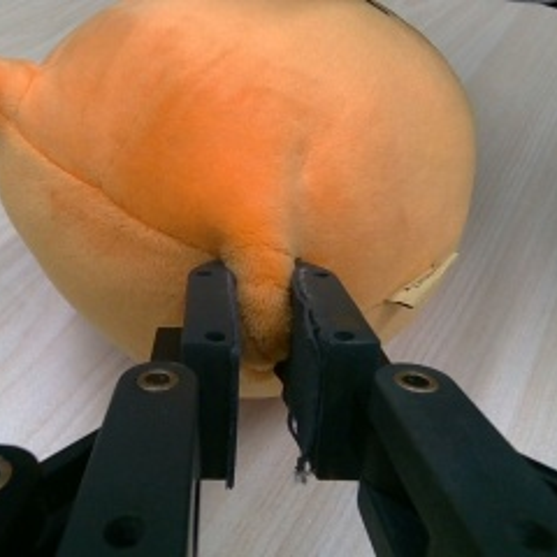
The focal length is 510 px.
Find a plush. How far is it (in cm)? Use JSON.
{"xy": [237, 133], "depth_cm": 9.4}
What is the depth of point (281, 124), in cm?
9.5
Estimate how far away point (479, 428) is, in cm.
6.1
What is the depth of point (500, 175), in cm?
23.7
